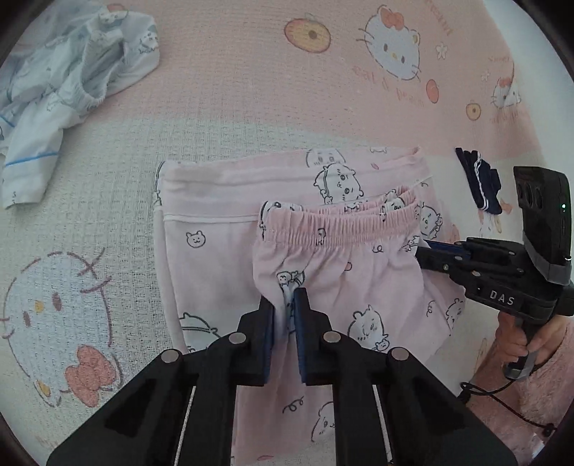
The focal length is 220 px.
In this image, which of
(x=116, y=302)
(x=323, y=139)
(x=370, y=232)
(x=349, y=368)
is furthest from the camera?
(x=323, y=139)

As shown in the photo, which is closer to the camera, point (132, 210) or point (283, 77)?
point (132, 210)

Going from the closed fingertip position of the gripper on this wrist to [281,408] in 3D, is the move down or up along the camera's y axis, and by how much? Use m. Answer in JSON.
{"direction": "down", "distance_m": 0.067}

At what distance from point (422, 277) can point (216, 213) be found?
167 mm

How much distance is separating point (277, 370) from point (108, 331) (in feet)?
0.338

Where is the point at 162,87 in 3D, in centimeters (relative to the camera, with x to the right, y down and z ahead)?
(-11.1, -13.9, 14.5)

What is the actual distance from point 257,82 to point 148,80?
0.359 ft

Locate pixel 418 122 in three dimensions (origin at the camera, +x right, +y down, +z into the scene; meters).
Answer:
(0.231, -0.200, 0.291)

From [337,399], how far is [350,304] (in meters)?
0.091

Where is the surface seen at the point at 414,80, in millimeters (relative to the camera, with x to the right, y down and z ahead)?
(262, -318, 299)

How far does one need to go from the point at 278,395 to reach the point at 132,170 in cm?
17.2

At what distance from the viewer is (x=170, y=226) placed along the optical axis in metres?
0.121

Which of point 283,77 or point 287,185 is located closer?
point 287,185

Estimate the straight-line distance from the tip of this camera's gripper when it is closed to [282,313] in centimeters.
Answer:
1.7

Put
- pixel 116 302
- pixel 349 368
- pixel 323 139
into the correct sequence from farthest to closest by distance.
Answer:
pixel 323 139
pixel 116 302
pixel 349 368

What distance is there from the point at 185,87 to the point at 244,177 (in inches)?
4.50

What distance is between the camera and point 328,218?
139mm

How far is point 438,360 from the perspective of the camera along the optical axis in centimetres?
18.3

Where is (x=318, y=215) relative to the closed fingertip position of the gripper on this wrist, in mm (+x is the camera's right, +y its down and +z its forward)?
(22, -50, 7)

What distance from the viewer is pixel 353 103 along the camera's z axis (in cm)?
22.5

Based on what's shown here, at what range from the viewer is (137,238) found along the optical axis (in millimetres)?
114

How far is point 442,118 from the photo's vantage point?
0.356m

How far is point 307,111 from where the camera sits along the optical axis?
0.627 ft

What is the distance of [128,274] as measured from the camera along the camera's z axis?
106 mm

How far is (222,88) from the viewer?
0.545 feet

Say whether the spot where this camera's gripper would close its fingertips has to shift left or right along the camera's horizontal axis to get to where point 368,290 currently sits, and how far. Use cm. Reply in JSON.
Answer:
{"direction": "right", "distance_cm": 6.0}

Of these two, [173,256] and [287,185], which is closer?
[173,256]
